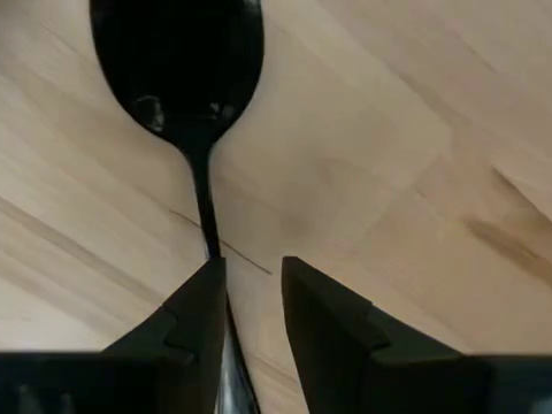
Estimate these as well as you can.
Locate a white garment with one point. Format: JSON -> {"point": null}
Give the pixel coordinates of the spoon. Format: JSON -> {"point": [179, 63]}
